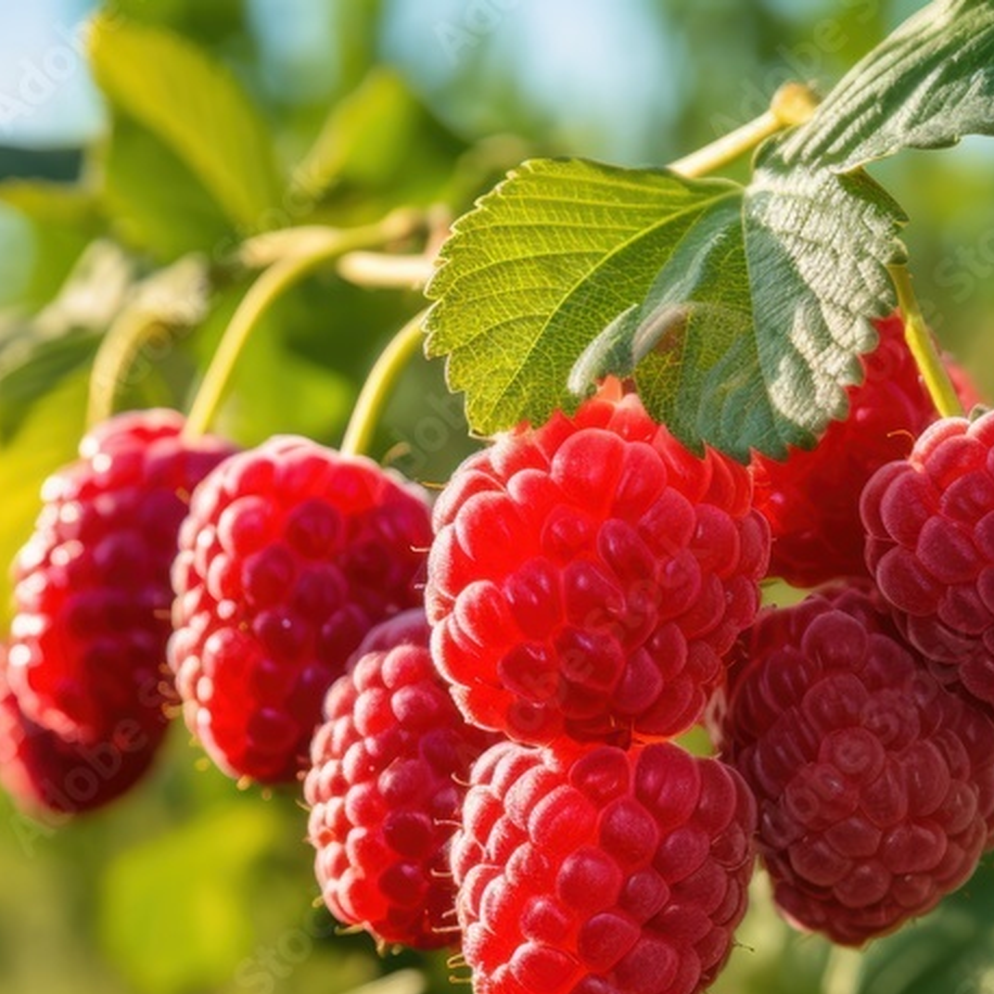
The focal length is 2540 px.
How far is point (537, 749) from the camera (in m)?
0.166
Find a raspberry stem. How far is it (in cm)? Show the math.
Pixel: (274, 289)
Edge pixels: (185, 428), (417, 211)
Span in the image = sqrt((417 - 185)**2 + (428 - 211)**2) = 318 px
Real span ~ 2.8 cm
Distance = focal length * real span / span in the image = 2540 * 2.8 / 318 = 22.4 cm
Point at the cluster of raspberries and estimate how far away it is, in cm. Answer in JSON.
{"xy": [554, 667], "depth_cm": 15.6}
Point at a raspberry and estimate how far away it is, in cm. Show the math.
Pixel: (593, 576)
Edge pixels: (485, 723), (684, 450)
Span in the image = sqrt((684 - 485)**2 + (723 - 450)**2) = 338 px
Real span ~ 2.1 cm
Distance = focal length * real span / span in the image = 2540 * 2.1 / 338 = 15.8 cm
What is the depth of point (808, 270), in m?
0.155
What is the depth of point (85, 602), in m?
0.219
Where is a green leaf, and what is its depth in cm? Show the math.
Pixel: (671, 291)
Edge pixels: (428, 296), (893, 296)
Span in the image = 893 - 428 = 465 px
Real span ~ 2.9 cm
Distance = focal length * real span / span in the image = 2540 * 2.9 / 465 = 15.8 cm
